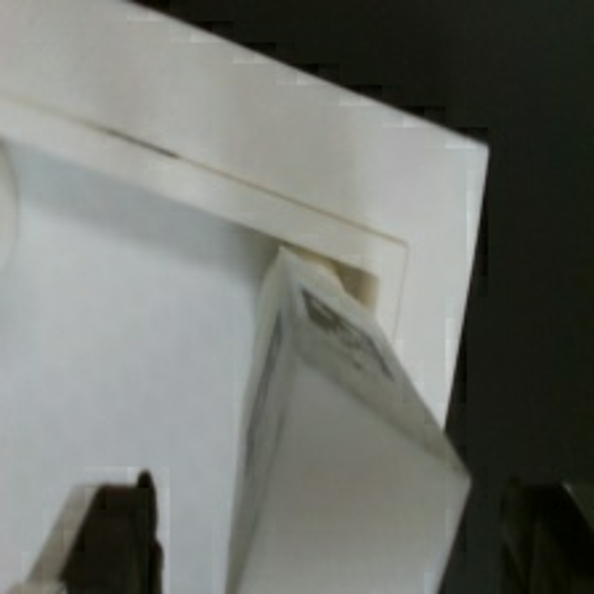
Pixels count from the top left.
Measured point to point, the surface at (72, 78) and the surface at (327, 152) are 2.8 inches apart.
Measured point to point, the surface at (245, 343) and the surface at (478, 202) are 3.3 inches apart.
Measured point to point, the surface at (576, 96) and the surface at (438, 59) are 2.1 inches apart.
